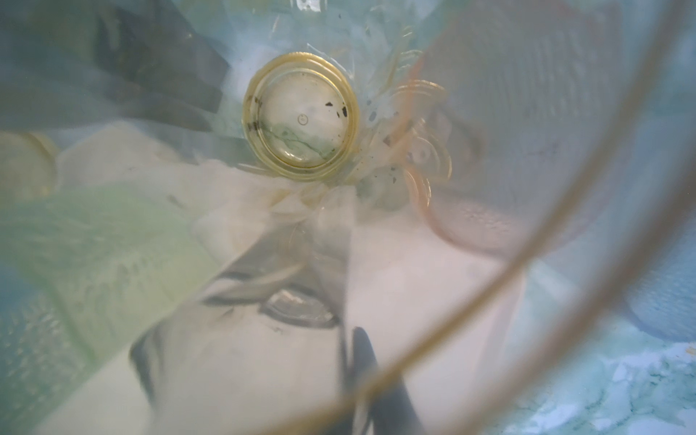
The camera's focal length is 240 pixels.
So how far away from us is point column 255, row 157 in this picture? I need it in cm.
14.3 cm
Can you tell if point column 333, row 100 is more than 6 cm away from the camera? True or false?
true
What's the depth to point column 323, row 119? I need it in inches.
5.6 in
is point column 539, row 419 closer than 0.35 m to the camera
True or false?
true
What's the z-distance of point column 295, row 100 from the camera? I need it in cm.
13.8 cm
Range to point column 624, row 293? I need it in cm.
17.9 cm
